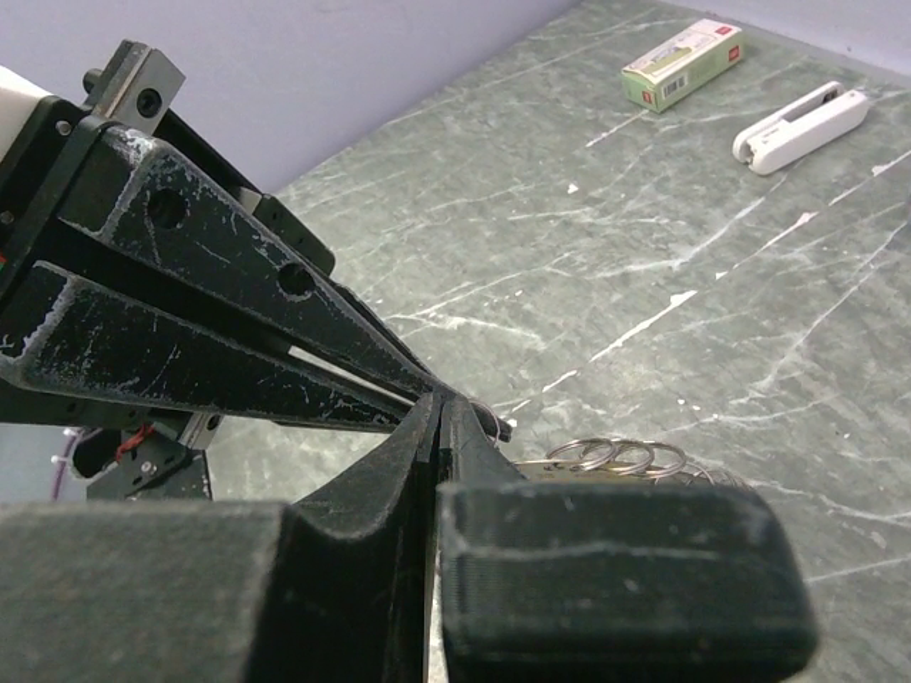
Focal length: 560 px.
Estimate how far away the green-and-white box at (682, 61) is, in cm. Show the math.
True size: about 5.9 cm
Opposite edges: (669, 40), (698, 86)
Apparent size = sqrt((698 - 669)^2 + (86 - 40)^2) = 54 px
Depth = focal length * true size / apparent size = 560 * 5.9 / 54 = 61.2 cm
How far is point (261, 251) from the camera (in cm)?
11.9
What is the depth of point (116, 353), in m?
0.104
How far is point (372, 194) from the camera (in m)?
0.677
